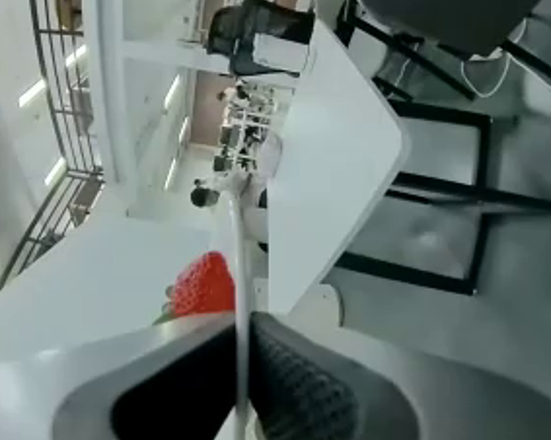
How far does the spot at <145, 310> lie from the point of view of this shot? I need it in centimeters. It's roughly 216.8 cm from the lens.
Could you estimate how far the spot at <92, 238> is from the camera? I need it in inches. It's roughly 95.3 in from the lens.
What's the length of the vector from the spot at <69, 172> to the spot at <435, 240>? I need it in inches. They're about 226.2 in apart.
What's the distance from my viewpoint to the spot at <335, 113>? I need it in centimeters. Close to 62.0 cm.
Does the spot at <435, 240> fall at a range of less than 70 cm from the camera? No
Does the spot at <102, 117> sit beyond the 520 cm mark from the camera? No
